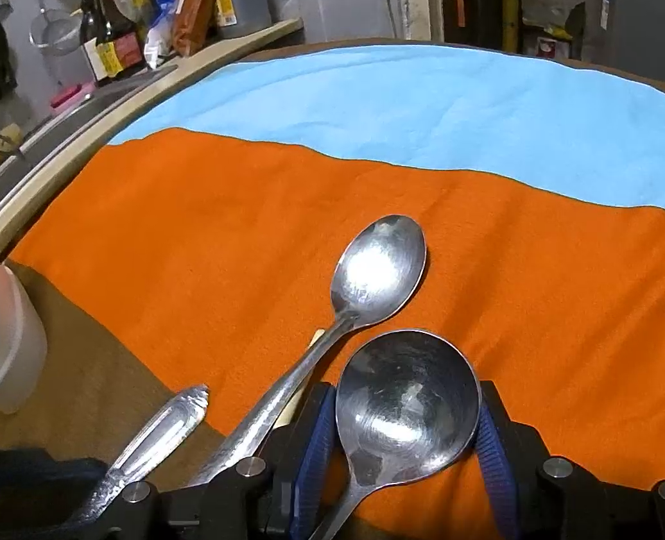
[request] What's the distance from my viewpoint to the surface at (474, 99) in cm? No need to be exact. Number only.
[reply] 22
[request] For my depth test, please say which of the surface at (104, 309) and the surface at (338, 135) is the farther object.
[reply] surface at (338, 135)
[request] Locate the round spoon and estimate the distance from the camera (cm). Answer absent if you can't see it.
[reply] (409, 408), 10 centimetres
